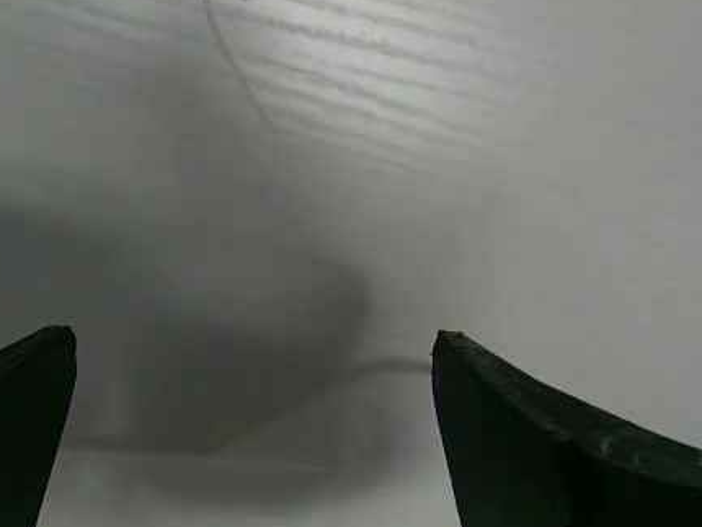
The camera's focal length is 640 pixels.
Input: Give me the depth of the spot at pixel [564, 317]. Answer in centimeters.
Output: 20.1cm
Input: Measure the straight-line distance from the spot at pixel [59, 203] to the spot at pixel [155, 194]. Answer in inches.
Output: 1.0in
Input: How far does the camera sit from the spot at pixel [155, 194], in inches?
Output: 6.4in
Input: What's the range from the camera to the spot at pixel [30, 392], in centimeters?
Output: 11.7cm
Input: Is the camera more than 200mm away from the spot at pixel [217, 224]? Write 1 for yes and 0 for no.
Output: 0
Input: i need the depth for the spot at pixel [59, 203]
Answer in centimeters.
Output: 15.7cm
